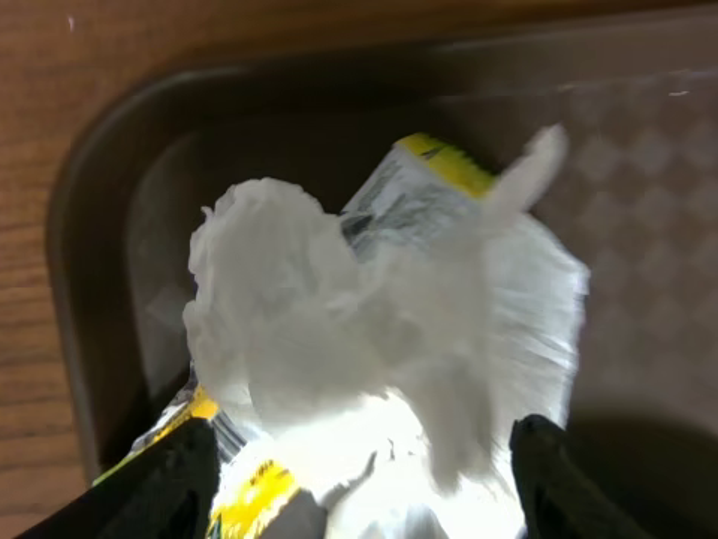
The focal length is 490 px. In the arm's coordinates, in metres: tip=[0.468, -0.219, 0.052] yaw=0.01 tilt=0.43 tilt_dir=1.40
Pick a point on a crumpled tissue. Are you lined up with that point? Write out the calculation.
Crumpled tissue: pixel (358, 345)
Going straight down, the gripper lands at: (352, 425)
Gap right in the picture ~ 0.000 m
Gap up in the picture ~ 0.018 m
Picture right, in the arm's axes = (cos(yaw), sin(yaw)) = (cos(0.01), sin(0.01)) = (1.000, 0.010)
Picture up, in the arm's axes = (-sin(yaw), cos(yaw)) = (-0.010, 1.000)
Move = gap right * picture right + gap up * picture up = 0.000 * (1.000, 0.010) + 0.018 * (-0.010, 1.000) = (0.000, 0.018) m
Goal = tip + move = (0.468, -0.219) + (0.000, 0.018) = (0.468, -0.201) m
Length of the move = sqrt(0.000**2 + 0.018**2) = 0.018 m
Lined up (within 0.02 m)? 0.018 < 0.02, so yes
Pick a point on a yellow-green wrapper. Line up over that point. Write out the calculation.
Yellow-green wrapper: pixel (431, 157)
Going straight down, the gripper lands at: (352, 425)
Gap right in the picture ~ 0.024 m
Gap up in the picture ~ 0.064 m
Picture right, in the arm's axes = (cos(yaw), sin(yaw)) = (cos(0.01), sin(0.01)) = (1.000, 0.010)
Picture up, in the arm's axes = (-sin(yaw), cos(yaw)) = (-0.010, 1.000)
Move = gap right * picture right + gap up * picture up = 0.024 * (1.000, 0.010) + 0.064 * (-0.010, 1.000) = (0.023, 0.064) m
Goal = tip + move = (0.468, -0.219) + (0.023, 0.064) = (0.491, -0.155) m
Length of the move = sqrt(0.023**2 + 0.064**2) = 0.068 m
Lined up already (within 0.02 m)? 0.068 >= 0.02, so no
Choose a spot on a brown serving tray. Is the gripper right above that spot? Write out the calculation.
Brown serving tray: pixel (717, 225)
Going straight down, the gripper lands at: (352, 425)
Gap right in the picture ~ 0.117 m
Gap up in the picture ~ 0.048 m
Picture right, in the arm's axes = (cos(yaw), sin(yaw)) = (cos(0.01), sin(0.01)) = (1.000, 0.010)
Picture up, in the arm's axes = (-sin(yaw), cos(yaw)) = (-0.010, 1.000)
Move = gap right * picture right + gap up * picture up = 0.117 * (1.000, 0.010) + 0.048 * (-0.010, 1.000) = (0.117, 0.049) m
Goal = tip + move = (0.468, -0.219) + (0.117, 0.049) = (0.585, -0.170) m
Length of the move = sqrt(0.117**2 + 0.049**2) = 0.127 m
Lined up (within 0.02 m)? 0.127 >= 0.02, so no
